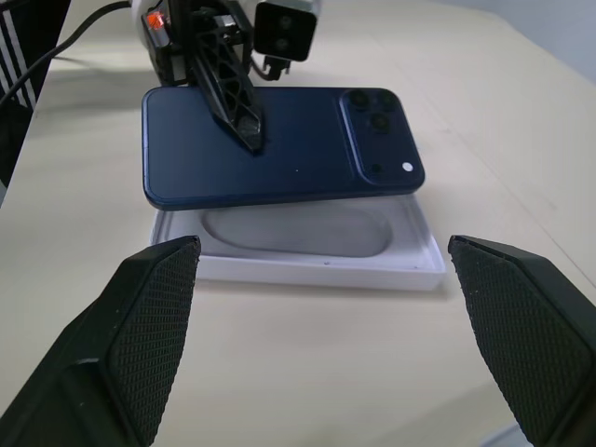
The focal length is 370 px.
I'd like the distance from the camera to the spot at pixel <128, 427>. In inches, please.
around 2.4 inches
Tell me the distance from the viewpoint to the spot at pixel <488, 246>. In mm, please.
around 85 millimetres
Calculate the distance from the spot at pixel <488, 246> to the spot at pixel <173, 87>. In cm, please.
around 18.6 centimetres
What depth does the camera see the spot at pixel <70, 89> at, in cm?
around 31.9 centimetres
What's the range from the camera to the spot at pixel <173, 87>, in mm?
around 207 millimetres
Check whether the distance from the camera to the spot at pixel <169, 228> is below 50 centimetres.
yes
